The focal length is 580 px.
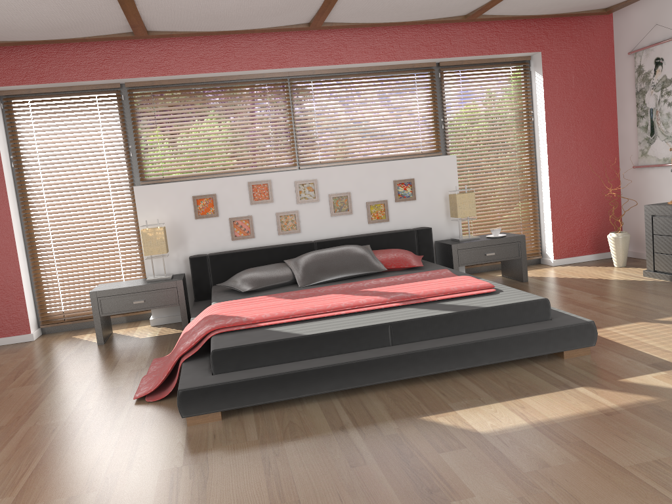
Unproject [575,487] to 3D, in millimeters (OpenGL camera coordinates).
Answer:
(779, -766, -1891)

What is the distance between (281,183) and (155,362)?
200 centimetres

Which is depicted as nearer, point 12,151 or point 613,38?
point 12,151

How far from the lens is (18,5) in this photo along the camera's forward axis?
11.7 ft

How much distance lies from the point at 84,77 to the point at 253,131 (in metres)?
1.47

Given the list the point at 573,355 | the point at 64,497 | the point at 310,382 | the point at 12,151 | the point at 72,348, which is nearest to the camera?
the point at 64,497

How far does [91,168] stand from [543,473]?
14.5 ft

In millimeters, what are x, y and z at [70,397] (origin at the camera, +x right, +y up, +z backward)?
(-1521, -833, -3334)

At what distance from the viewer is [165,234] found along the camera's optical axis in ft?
15.5

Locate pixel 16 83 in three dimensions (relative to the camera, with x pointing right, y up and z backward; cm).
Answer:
(-259, 137, -472)

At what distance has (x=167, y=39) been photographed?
4.92 meters

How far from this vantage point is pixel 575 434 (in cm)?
226

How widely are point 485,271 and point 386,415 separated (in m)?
3.61

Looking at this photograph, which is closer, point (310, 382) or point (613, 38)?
point (310, 382)

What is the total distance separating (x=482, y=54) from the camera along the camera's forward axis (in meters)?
5.50

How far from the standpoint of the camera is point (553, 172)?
577 cm

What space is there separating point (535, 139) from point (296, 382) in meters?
4.22

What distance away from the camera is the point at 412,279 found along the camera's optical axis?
405 centimetres

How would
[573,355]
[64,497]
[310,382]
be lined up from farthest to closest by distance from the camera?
[573,355] > [310,382] > [64,497]

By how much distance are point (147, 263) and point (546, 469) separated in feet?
12.5

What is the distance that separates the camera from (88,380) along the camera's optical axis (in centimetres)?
363

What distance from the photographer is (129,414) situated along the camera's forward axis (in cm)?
297

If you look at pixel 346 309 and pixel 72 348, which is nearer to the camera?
pixel 346 309
